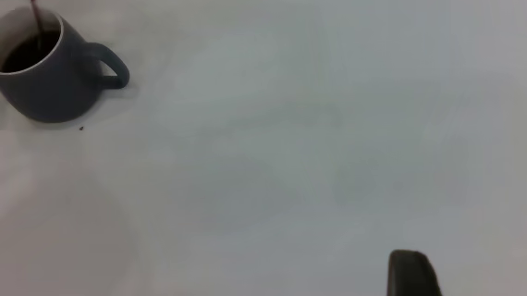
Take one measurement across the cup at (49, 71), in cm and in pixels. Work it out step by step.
Actual size: about 9.4 cm
Endpoints: (22, 112), (76, 31)
Size in the image = sqrt((76 - 22)^2 + (112 - 31)^2) = 97 px
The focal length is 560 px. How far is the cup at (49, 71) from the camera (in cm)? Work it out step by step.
Depth = focal length * actual size / size in the image = 560 * 9.4 / 97 = 54.3 cm
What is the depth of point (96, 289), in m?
0.484
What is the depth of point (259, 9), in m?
0.626
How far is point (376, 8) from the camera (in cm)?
61.2
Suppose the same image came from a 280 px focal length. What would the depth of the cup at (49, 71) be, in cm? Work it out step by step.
Depth = focal length * actual size / size in the image = 280 * 9.4 / 97 = 27.1 cm
